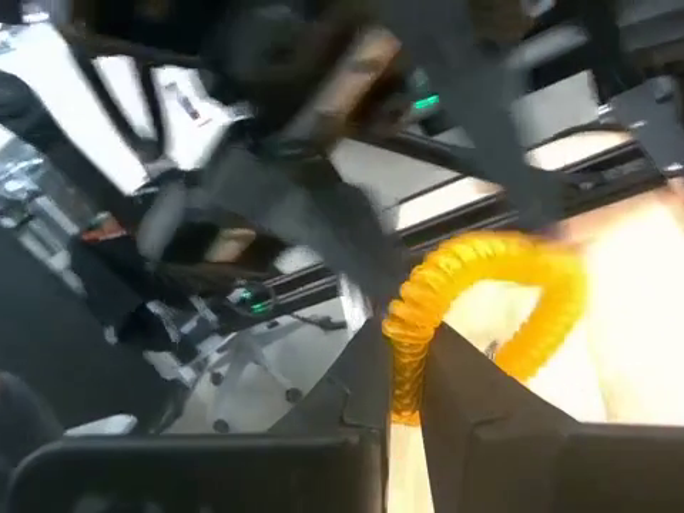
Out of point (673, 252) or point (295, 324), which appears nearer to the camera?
point (673, 252)

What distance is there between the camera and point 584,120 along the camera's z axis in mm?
576

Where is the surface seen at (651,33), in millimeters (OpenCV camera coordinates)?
(245, -176, 356)

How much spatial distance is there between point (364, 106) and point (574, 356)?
268 millimetres

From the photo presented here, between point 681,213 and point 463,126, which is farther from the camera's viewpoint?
point 681,213

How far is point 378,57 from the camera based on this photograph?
0.459ft

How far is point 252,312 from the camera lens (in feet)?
2.123

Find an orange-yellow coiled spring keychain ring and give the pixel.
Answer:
[482, 308]

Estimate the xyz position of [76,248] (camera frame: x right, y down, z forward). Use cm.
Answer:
(-85.2, -2.5, 150.0)

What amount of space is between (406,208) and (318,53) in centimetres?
52.5

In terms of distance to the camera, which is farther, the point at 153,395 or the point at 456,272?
the point at 153,395

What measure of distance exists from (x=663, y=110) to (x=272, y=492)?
1.894 ft

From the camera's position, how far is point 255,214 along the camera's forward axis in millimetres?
141

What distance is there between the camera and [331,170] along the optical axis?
156 millimetres

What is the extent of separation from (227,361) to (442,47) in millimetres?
2239

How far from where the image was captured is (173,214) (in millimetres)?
158

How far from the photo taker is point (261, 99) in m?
0.145

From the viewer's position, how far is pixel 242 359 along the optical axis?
2142 mm
